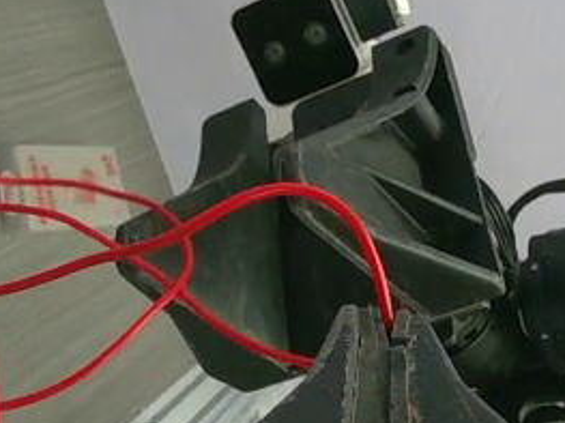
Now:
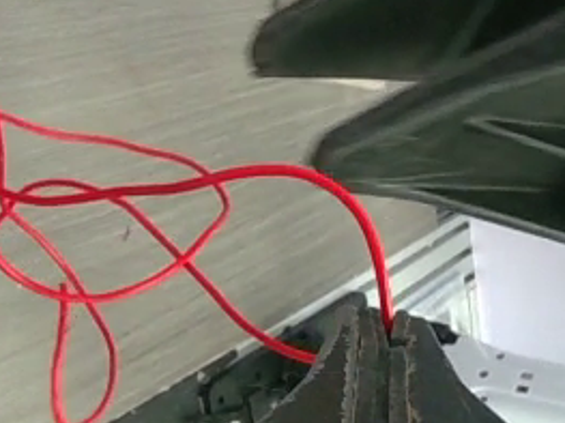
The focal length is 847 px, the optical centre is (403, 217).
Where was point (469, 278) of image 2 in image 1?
hidden
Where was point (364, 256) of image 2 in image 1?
[150, 387]
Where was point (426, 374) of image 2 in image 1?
on the gripper
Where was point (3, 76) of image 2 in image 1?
out of view
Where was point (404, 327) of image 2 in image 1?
on the gripper
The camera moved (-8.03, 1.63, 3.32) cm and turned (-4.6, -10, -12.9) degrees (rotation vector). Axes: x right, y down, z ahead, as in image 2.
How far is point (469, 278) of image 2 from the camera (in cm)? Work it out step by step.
Match in image 1: hidden, so can't triangulate
Estimated depth ≈ 94.4 cm
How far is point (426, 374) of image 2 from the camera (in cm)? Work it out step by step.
Match in image 1: it moves with the camera, so can't triangulate
Estimated depth ≈ 10.6 cm
